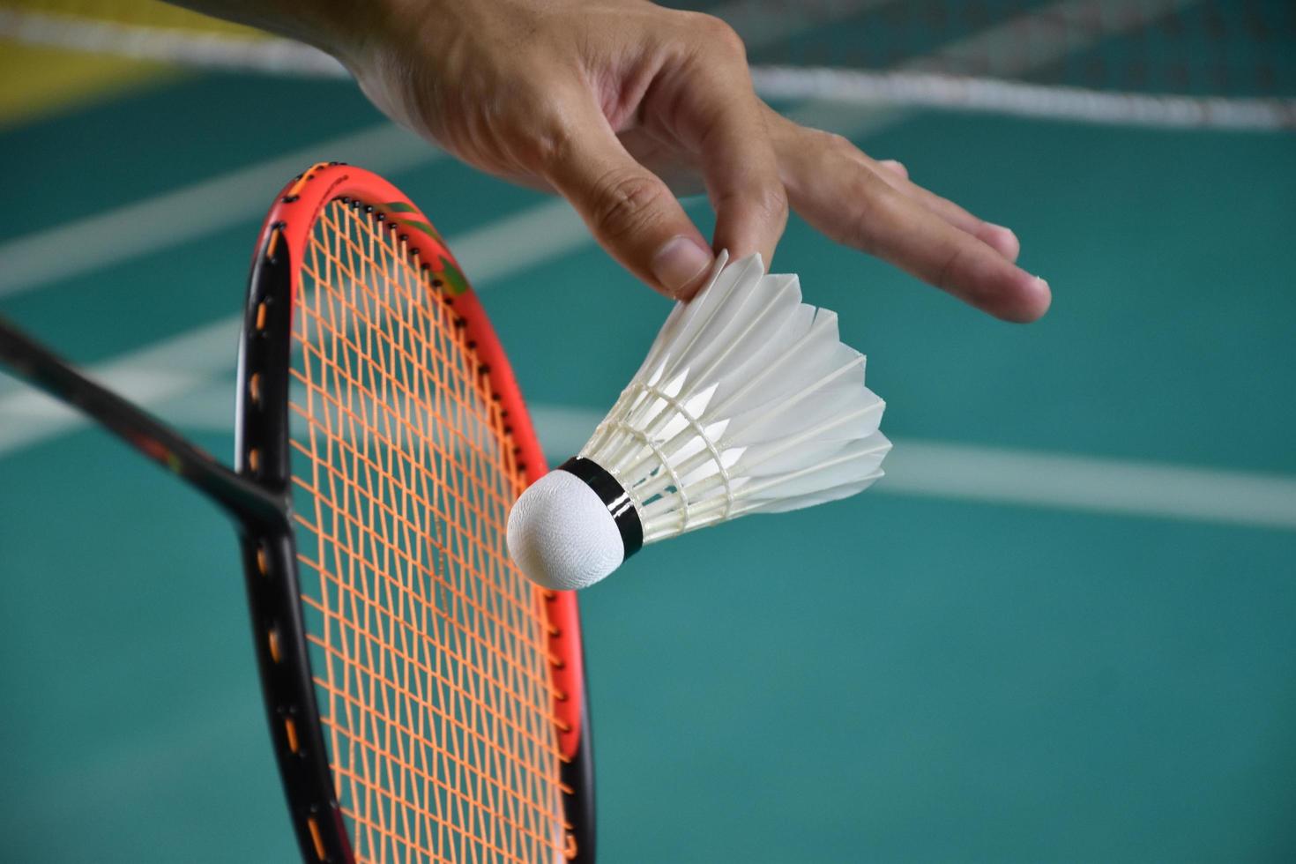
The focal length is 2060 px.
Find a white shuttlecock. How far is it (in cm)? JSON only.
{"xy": [708, 432], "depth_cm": 47.0}
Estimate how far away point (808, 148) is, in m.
0.601
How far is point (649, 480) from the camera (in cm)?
46.2
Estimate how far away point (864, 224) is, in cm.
59.6
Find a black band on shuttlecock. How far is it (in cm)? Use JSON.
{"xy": [611, 500], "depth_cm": 45.2}
